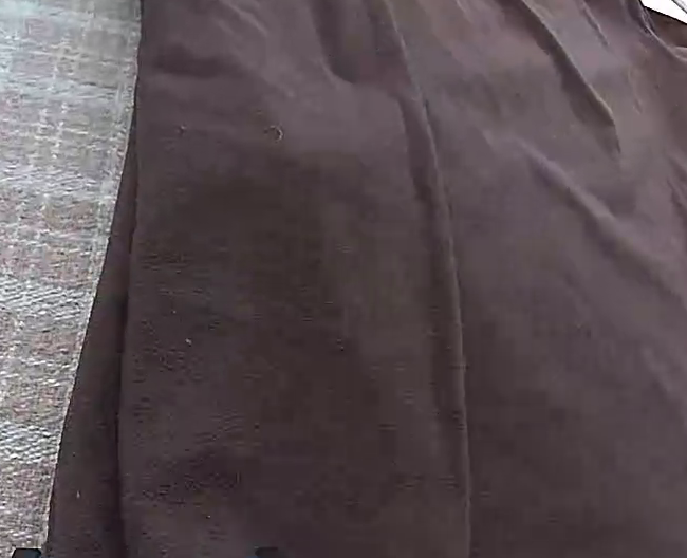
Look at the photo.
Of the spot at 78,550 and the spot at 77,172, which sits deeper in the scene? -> The spot at 77,172.
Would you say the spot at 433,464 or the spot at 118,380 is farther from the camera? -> The spot at 433,464.
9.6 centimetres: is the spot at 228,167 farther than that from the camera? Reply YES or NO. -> YES.
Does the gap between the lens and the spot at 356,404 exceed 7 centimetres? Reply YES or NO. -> YES.
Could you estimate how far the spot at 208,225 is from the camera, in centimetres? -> 16.2 centimetres.
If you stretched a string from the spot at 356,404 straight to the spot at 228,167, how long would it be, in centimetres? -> 7.1 centimetres.
